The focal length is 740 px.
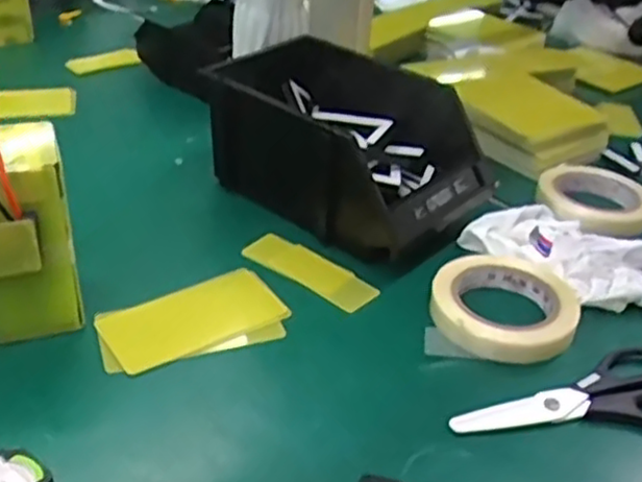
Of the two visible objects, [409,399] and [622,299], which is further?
[622,299]

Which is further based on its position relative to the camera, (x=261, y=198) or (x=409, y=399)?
(x=261, y=198)

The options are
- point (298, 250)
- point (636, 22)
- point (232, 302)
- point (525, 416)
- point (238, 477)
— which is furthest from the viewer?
point (636, 22)

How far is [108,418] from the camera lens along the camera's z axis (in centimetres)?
49.4

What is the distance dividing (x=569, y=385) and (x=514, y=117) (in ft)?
1.89

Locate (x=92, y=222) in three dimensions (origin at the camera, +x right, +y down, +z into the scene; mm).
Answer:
(-233, -19, 747)

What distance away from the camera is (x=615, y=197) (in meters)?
0.78

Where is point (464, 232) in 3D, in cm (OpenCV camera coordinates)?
(13.0, -0.8, 67.2)

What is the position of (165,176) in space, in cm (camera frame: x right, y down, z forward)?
(-16.4, -6.7, 77.1)

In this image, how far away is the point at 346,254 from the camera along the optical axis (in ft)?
2.17

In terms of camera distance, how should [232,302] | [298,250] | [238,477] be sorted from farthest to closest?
[298,250]
[232,302]
[238,477]

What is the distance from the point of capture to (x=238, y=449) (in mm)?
475

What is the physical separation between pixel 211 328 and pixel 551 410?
25.6 cm

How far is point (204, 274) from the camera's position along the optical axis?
656 mm

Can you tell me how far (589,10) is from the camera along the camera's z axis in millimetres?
1194

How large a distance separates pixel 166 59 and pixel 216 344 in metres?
0.49

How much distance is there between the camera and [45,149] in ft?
1.61

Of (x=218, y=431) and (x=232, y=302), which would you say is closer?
(x=218, y=431)

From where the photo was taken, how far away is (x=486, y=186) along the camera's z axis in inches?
28.02

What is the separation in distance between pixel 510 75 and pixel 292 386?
0.59 meters

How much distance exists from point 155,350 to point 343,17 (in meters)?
0.47

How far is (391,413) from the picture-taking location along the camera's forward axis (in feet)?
1.67

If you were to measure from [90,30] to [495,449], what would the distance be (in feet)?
3.13
